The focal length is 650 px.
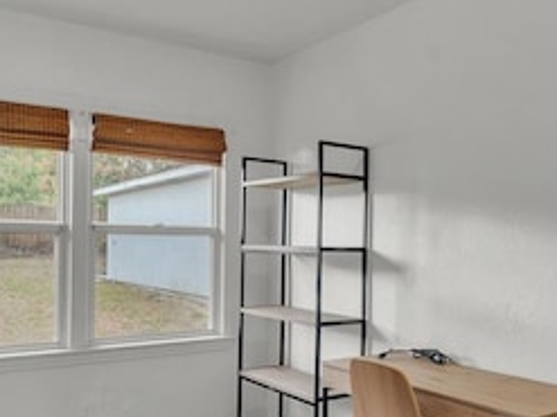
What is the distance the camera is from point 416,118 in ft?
10.4

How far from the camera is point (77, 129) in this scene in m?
3.55

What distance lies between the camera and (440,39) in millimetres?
3064

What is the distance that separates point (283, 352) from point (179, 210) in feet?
3.63

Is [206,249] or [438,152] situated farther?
[206,249]

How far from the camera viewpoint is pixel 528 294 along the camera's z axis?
2.61m

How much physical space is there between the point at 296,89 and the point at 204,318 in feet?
5.09

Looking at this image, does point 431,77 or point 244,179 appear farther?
point 244,179

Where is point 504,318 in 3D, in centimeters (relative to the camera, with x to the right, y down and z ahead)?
(94, 47, 270)

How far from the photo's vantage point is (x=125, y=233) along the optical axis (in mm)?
3729

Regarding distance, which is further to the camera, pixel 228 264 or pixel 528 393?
pixel 228 264

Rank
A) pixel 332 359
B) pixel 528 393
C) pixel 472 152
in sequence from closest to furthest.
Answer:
pixel 528 393 → pixel 472 152 → pixel 332 359

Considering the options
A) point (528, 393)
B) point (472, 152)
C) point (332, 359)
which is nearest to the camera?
point (528, 393)

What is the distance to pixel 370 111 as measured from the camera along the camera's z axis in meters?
3.45

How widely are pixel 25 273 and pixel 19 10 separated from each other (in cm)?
137

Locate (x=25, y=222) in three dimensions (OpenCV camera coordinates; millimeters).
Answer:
(-1346, 76, 3414)

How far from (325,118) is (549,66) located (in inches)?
56.0

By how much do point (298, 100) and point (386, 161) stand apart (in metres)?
0.91

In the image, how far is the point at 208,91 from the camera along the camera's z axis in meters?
4.01

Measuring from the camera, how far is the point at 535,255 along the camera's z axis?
260 centimetres

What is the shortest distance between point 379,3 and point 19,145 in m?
1.97

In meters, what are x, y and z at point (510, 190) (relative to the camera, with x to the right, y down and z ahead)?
(0.97, -0.07, 2.72)

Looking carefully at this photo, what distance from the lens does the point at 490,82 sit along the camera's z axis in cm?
283
